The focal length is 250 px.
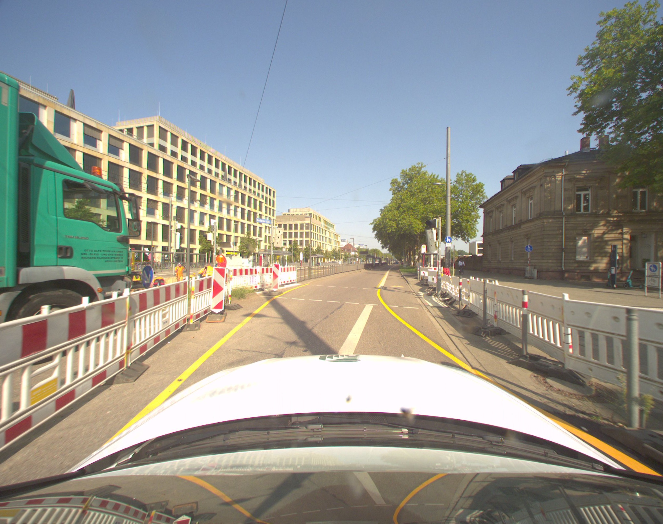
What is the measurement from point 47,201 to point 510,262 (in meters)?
33.8

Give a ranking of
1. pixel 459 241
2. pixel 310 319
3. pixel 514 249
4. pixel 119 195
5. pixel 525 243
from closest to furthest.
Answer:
pixel 119 195, pixel 310 319, pixel 525 243, pixel 514 249, pixel 459 241

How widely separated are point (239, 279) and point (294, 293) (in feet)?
9.78

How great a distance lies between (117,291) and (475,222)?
47.8 meters

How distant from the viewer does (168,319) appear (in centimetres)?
433

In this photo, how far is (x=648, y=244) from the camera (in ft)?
65.0

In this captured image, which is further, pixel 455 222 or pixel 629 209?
pixel 455 222

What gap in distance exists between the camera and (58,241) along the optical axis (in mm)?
3648

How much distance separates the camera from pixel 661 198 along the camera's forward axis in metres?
15.7

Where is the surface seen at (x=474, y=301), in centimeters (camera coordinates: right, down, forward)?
(402, 119, 722)

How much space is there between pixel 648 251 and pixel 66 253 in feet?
110

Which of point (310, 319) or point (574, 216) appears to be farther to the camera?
point (574, 216)

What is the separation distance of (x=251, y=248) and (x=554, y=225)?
50112 millimetres

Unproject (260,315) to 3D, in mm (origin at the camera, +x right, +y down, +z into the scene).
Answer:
(-2201, 1577, 7163)

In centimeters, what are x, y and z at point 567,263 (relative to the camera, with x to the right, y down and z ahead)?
(1917, 22, 2057)

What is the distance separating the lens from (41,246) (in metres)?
3.43

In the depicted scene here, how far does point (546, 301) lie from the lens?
3.79m

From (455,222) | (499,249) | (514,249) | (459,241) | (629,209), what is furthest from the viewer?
(459,241)

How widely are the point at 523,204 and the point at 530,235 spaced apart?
3684mm

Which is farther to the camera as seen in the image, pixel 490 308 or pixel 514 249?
pixel 514 249

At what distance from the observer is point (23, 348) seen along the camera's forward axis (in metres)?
1.88

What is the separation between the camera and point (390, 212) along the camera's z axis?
41370mm

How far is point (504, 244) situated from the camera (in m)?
29.2
